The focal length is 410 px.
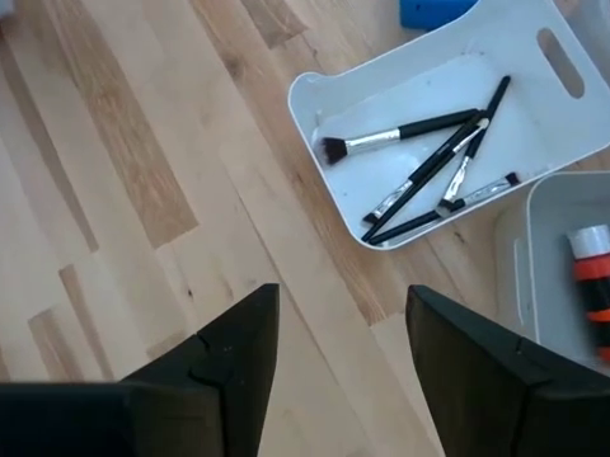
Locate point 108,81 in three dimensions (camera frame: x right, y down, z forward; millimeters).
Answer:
(-188, -140, 393)

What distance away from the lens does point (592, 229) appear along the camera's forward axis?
0.305 metres

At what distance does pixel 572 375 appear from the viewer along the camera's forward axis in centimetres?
6.1

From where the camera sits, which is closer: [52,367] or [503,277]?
[503,277]

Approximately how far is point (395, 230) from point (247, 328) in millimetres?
276

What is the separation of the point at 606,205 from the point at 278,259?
0.888ft

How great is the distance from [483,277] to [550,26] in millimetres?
191

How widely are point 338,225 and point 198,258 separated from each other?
12.5cm

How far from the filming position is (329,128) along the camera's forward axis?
362mm

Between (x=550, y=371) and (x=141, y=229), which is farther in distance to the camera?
(x=141, y=229)

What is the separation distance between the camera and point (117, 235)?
0.370 metres

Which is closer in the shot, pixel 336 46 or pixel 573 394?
pixel 573 394

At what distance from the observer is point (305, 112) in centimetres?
32.3

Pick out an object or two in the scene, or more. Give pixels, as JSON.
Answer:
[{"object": "grey tray", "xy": [534, 254]}]

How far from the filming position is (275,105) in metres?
0.375

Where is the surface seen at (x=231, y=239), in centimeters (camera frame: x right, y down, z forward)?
(-6.4, 0.9, 36.0)

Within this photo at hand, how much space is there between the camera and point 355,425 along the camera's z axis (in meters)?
0.329

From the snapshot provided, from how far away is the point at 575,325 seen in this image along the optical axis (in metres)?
0.322
